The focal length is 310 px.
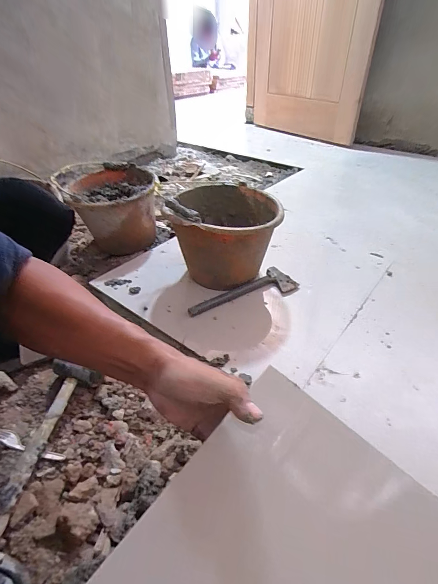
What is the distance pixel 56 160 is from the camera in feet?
4.233

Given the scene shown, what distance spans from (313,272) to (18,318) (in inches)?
28.02

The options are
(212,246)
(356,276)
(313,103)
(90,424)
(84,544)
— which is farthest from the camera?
(313,103)

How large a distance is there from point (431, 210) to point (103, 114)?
1440 mm

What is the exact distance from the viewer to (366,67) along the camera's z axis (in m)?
1.489

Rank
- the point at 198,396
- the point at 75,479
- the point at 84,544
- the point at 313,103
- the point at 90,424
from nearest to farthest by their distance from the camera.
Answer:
the point at 198,396, the point at 84,544, the point at 75,479, the point at 90,424, the point at 313,103

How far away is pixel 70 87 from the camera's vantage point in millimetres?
1320

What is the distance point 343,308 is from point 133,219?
649 millimetres

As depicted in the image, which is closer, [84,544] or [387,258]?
[84,544]

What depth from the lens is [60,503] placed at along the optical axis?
0.469 m

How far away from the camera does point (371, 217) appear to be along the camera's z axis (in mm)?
1100

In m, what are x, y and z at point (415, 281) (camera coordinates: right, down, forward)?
(0.521, -0.027, 0.805)

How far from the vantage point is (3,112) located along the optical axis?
115.3cm

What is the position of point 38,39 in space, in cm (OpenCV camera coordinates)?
(-63.3, -88.9, 115.5)

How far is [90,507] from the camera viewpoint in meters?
0.452

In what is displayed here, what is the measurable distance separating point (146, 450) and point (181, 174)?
1431mm

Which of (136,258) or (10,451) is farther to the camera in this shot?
(136,258)

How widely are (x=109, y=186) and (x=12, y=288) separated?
80.2cm

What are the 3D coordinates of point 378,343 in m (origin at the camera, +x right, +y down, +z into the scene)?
(0.339, 0.110, 0.644)

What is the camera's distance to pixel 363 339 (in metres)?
0.654

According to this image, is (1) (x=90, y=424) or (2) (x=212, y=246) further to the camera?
(2) (x=212, y=246)

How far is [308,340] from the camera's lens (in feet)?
2.141

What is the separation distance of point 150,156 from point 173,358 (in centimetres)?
164.0
